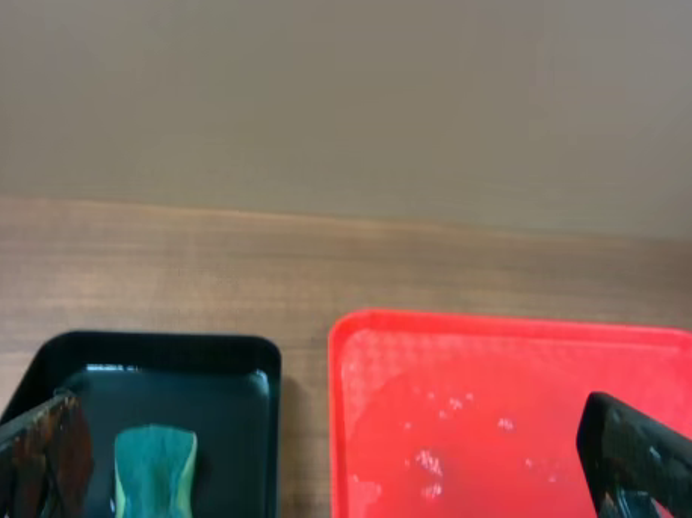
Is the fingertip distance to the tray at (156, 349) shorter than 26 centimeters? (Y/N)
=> N.
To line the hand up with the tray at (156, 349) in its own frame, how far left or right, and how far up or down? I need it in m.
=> You'd move 0.147 meters left and 0.178 meters down.
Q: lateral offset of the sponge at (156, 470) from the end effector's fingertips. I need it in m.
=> 0.115 meters left, roughly.
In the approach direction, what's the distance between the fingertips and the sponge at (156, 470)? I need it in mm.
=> About 147 millimeters along the axis.
